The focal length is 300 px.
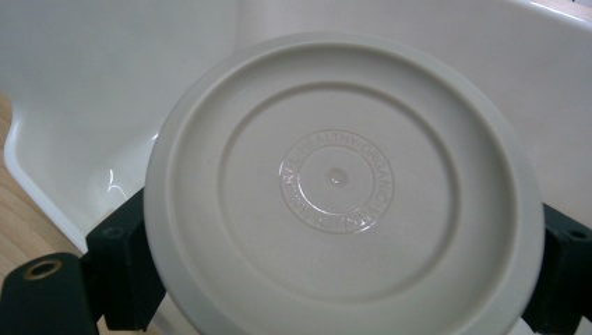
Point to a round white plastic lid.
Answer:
(342, 189)

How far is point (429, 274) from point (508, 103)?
9.4cm

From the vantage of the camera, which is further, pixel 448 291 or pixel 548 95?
pixel 548 95

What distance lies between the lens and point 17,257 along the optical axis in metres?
0.138

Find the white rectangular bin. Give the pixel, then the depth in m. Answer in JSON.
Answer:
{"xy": [84, 90], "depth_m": 0.129}

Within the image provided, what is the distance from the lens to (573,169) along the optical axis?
0.396 ft

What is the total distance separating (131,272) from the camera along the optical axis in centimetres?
6.4

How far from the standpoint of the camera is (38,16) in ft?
0.345

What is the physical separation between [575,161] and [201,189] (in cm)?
14.1

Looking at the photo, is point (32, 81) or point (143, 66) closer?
point (32, 81)

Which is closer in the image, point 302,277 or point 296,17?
point 302,277

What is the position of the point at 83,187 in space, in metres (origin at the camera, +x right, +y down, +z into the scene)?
(-0.103, 0.010, 0.146)

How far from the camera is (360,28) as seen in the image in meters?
0.142

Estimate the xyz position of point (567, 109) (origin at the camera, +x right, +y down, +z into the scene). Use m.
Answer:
(0.100, -0.021, 0.111)

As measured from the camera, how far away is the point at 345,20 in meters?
0.145

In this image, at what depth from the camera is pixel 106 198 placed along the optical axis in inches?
6.02

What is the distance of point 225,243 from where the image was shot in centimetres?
6.6

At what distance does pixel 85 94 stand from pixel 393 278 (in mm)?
142

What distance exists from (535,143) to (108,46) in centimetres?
18.4
